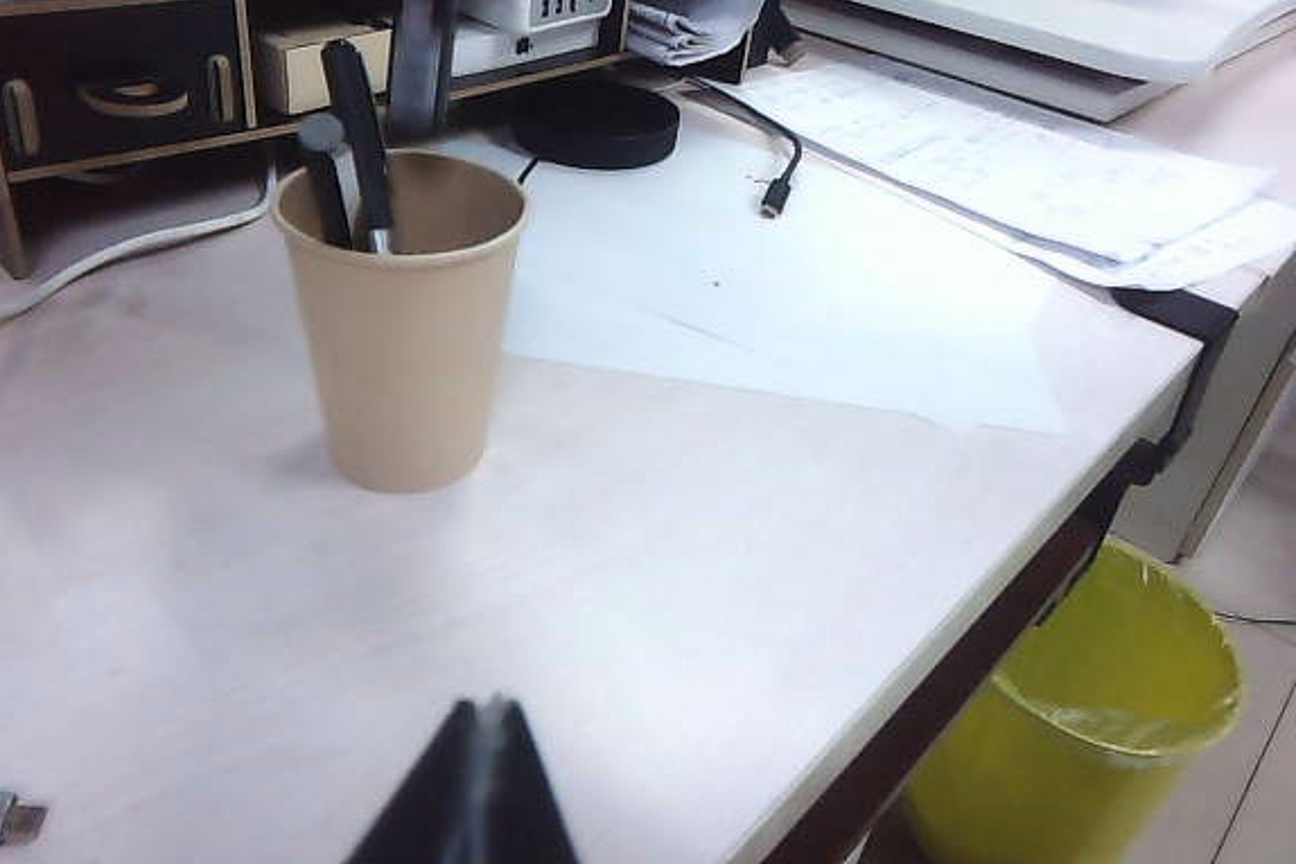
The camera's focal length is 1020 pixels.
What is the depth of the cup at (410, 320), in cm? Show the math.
Physical size: about 6.1 cm
Edges: (308, 341), (505, 301)
Size in pixels = sqrt((505 - 308)^2 + (341 - 301)^2) = 201 px
Depth = focal length * physical size / size in pixels = 1020 * 6.1 / 201 = 31.0 cm
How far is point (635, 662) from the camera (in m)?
0.283
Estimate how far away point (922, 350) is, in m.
0.436
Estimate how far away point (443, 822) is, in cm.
8.0
